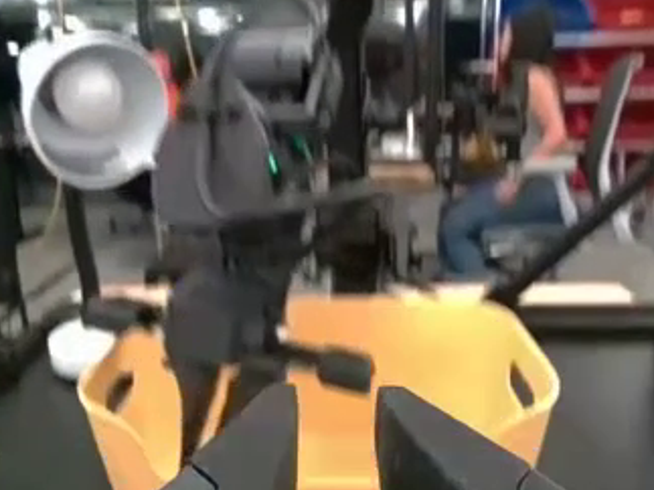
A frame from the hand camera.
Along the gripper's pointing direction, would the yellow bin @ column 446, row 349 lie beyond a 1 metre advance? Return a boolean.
false
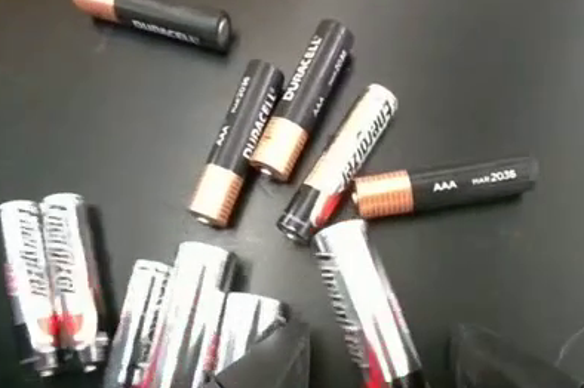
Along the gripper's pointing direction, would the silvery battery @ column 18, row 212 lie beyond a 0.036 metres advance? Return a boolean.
false
